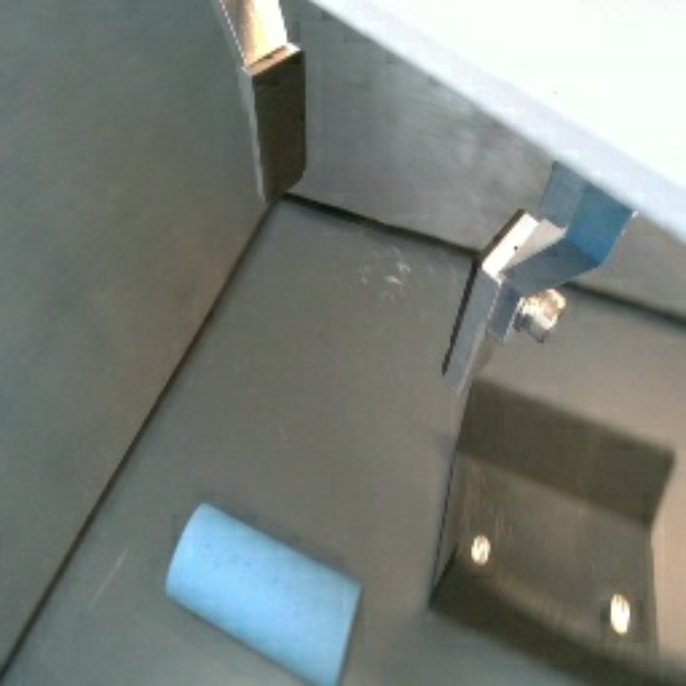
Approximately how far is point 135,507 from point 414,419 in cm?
19.2

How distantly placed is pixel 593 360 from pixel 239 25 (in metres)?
0.30

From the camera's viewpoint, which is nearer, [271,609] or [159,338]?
[271,609]

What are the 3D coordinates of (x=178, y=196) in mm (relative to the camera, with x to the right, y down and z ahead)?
(-124, -88, 330)

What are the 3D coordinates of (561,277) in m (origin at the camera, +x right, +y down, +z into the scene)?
(0.054, -0.012, 0.100)

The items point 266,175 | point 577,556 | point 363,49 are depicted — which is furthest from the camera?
point 363,49

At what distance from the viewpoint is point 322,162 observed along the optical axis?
0.39 meters

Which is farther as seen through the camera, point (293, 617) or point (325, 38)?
point (325, 38)

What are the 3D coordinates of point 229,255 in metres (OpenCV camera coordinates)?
(-0.090, -0.058, 0.358)

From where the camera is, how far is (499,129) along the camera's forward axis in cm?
35.0

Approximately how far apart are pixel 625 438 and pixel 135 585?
301mm

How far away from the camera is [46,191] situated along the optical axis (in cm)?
26.6

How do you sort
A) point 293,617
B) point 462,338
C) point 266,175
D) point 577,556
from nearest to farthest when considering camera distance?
point 462,338, point 266,175, point 293,617, point 577,556

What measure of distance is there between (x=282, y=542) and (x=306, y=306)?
5.77 inches

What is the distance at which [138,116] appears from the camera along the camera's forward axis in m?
0.32

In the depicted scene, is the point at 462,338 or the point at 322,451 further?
the point at 322,451

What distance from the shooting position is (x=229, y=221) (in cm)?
36.3

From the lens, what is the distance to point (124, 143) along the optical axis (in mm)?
305

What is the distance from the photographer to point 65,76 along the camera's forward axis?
283mm

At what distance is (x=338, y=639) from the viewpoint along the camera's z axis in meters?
0.21

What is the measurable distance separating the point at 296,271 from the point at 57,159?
0.594 ft

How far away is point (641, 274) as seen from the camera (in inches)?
13.08

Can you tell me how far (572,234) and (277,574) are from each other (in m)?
0.19
